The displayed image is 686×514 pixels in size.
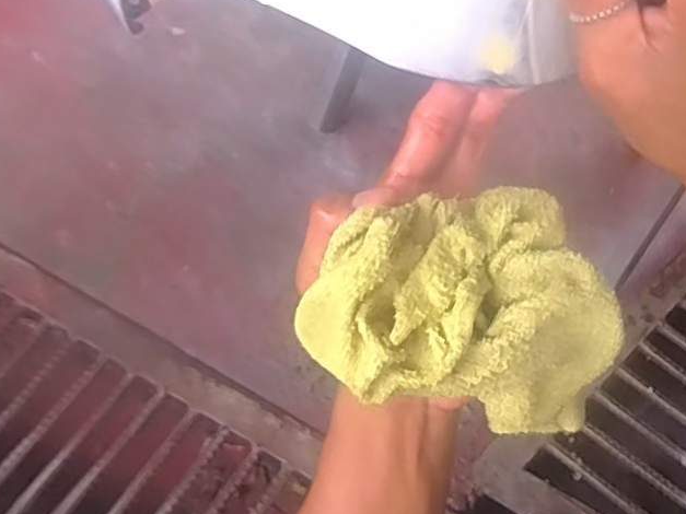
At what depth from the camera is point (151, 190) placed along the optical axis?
113.0 cm

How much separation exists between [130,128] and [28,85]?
0.219 metres

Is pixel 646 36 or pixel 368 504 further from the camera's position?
pixel 368 504

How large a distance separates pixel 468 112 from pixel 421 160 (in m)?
0.030

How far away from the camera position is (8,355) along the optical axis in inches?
40.76

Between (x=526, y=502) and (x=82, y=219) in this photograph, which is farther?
(x=82, y=219)

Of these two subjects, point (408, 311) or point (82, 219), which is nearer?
point (408, 311)

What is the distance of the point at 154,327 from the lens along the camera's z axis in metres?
0.993

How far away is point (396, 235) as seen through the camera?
247 millimetres

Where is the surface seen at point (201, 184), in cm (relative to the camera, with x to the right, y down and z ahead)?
(-20.1, -10.7, 111.9)

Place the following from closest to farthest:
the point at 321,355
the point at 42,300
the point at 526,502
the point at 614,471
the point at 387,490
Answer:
the point at 321,355 → the point at 387,490 → the point at 526,502 → the point at 614,471 → the point at 42,300

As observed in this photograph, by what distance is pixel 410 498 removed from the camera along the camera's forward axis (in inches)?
12.87

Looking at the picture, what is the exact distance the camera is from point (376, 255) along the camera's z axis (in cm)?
24.4

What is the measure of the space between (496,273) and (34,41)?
1321mm

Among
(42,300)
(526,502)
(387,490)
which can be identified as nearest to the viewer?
(387,490)

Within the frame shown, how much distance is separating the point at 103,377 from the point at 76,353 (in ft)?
0.192

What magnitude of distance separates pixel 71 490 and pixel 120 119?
1.930 ft

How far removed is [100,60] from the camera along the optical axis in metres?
1.340

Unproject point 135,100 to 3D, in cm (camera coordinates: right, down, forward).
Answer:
(-32.4, -25.4, 124.5)

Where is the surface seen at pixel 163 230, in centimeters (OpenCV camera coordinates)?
(-24.9, -3.6, 108.7)

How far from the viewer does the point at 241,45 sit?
1290mm

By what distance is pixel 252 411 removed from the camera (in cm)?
91.6

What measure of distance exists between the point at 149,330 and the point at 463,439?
448 mm
